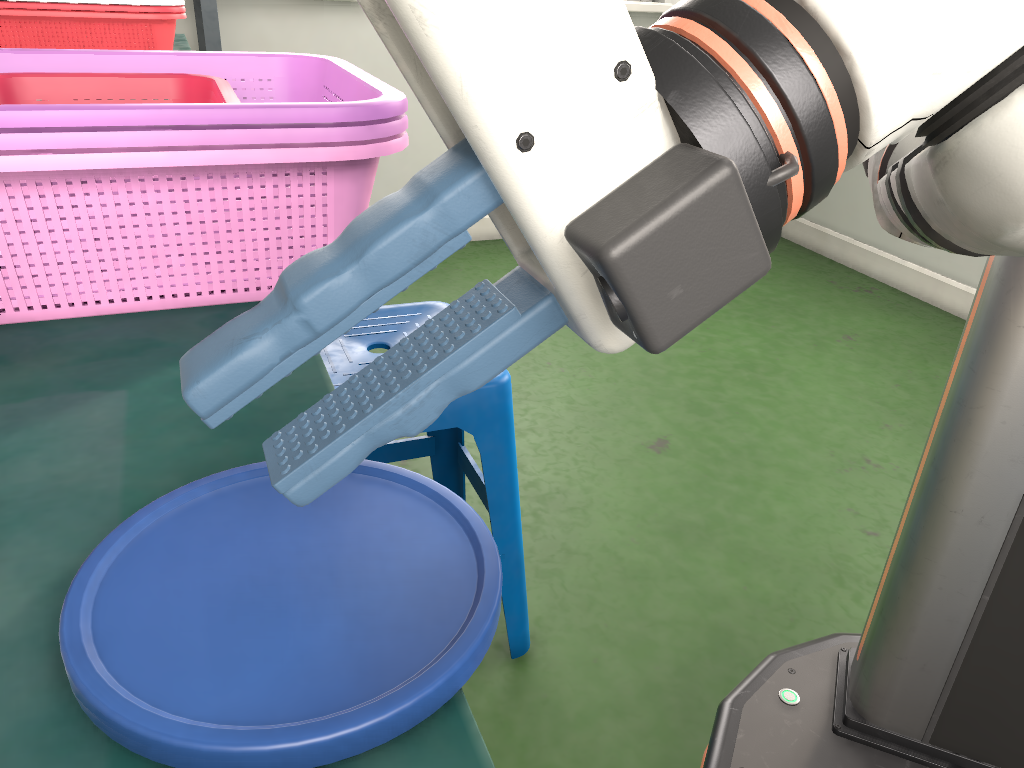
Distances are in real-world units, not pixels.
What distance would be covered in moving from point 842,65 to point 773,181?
34 mm

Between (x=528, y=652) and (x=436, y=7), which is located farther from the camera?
(x=528, y=652)

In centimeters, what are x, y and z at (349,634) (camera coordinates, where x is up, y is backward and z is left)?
(-6.4, -20.3, 4.1)

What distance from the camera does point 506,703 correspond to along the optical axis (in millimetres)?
1115

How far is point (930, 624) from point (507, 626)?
1.959 ft

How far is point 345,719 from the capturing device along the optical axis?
0.584 feet

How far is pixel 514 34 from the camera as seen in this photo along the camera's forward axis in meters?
0.16

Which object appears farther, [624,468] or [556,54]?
[624,468]

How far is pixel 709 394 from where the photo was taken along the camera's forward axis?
77.90 inches

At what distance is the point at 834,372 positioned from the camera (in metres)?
2.13

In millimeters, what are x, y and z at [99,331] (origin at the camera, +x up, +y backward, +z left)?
(25, -373, 193)

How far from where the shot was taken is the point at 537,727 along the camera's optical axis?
42.61 inches

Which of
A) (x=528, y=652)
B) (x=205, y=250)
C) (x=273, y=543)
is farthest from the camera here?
(x=528, y=652)

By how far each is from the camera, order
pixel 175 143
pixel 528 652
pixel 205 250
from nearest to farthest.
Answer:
pixel 175 143, pixel 205 250, pixel 528 652

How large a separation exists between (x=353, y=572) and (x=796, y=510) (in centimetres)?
147.7

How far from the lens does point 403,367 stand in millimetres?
204

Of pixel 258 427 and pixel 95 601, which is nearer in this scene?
pixel 95 601

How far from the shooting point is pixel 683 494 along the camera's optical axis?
62.55 inches

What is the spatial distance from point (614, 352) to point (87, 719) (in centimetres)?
15.3

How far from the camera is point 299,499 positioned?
0.656 feet

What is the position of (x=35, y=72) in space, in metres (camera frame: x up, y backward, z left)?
(0.183, -0.470, 0.281)

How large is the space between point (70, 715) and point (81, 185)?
242 mm

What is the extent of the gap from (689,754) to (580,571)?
1.228ft
